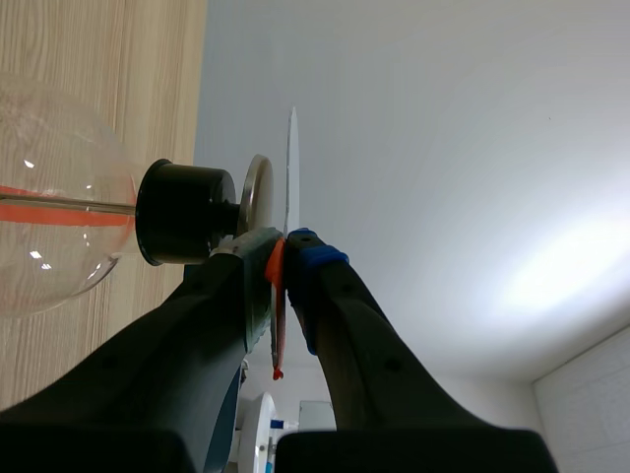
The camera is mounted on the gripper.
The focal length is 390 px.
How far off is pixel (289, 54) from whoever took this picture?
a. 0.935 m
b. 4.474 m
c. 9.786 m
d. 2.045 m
a.
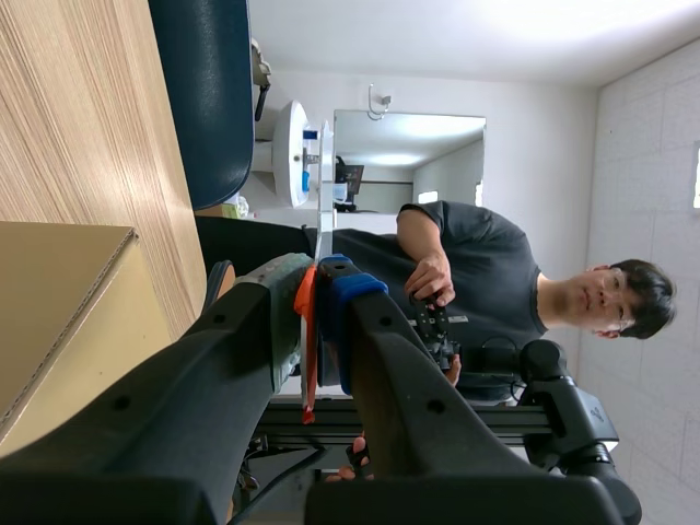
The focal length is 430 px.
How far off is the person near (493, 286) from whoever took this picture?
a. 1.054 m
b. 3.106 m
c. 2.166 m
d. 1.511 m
a.
